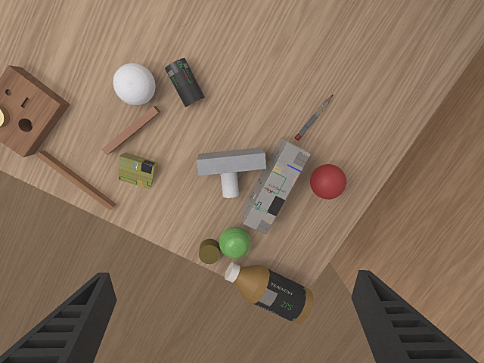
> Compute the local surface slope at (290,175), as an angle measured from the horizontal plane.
0°
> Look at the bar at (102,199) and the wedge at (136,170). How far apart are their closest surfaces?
0.035 meters
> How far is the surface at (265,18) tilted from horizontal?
0°
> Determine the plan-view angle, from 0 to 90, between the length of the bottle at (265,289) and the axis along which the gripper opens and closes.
30°
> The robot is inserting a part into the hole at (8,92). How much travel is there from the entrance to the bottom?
0.006 meters
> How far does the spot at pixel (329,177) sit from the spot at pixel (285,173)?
0.069 meters
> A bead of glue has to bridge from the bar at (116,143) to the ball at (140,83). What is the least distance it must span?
0.010 meters
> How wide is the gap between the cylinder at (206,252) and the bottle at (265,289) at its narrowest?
0.024 meters
